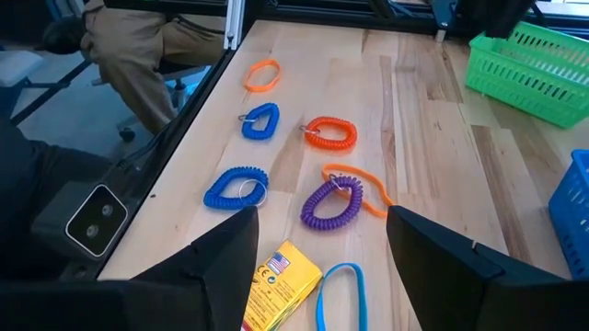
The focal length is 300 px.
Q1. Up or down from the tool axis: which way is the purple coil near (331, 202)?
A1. Down.

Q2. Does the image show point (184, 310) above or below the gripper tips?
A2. Below.

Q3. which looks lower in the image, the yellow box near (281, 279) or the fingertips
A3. The yellow box near (281, 279).

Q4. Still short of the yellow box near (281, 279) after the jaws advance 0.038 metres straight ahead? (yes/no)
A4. Yes.

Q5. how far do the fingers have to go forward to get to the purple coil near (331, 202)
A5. Around 14.5 centimetres.

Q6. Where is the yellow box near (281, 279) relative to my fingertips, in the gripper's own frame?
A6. Left: 2.5 centimetres, then down: 9.4 centimetres, then forward: 7.3 centimetres.

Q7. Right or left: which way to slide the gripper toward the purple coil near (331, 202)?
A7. Right.

